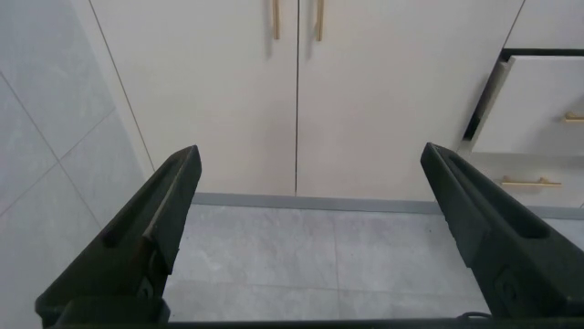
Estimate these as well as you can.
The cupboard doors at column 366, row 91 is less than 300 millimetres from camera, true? No
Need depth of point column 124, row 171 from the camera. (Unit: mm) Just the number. 777
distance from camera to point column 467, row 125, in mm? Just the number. 731
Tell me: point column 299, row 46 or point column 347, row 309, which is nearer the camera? point column 299, row 46
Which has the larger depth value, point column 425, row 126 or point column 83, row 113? point column 425, row 126
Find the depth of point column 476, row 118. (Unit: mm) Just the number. 721
